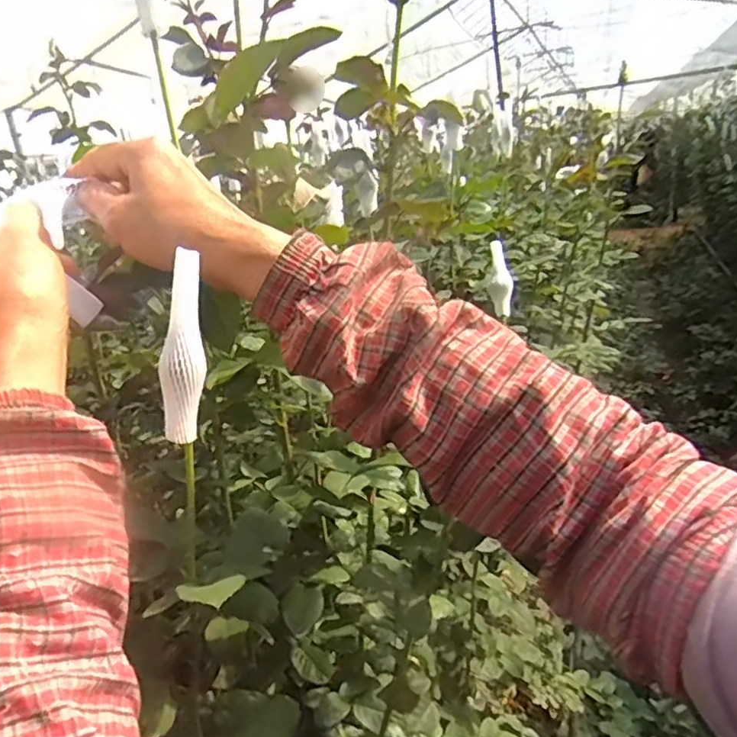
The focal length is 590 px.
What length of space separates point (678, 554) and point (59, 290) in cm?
34.6

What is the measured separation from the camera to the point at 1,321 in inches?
11.76

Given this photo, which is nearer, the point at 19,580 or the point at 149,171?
the point at 19,580

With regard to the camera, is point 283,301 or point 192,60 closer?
point 283,301

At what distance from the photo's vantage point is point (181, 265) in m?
0.303

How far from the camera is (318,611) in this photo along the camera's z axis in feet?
1.644

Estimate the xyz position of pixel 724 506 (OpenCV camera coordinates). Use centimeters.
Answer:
(16.2, 6.3, 27.6)

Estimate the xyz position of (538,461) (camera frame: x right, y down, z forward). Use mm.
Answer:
(85, 47, 299)

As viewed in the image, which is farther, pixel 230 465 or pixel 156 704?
pixel 230 465

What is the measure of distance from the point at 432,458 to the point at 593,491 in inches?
3.17

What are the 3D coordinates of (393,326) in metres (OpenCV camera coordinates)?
(0.013, -0.022, 0.315)

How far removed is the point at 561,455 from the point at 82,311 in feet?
0.981

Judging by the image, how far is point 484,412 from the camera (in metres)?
0.306

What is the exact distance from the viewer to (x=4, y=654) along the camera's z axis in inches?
8.43

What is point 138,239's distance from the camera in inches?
13.25

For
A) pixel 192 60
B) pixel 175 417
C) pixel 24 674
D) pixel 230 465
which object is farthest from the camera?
pixel 230 465

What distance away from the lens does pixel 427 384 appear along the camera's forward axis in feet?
1.046

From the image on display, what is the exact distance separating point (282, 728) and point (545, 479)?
24.4 centimetres

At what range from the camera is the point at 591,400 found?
31.6 cm

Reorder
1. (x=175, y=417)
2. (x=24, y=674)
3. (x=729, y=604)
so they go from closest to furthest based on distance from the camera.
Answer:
(x=24, y=674) → (x=729, y=604) → (x=175, y=417)

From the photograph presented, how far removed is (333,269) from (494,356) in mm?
98

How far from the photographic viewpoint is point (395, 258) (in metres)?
0.351

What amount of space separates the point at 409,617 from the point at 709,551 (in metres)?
0.214
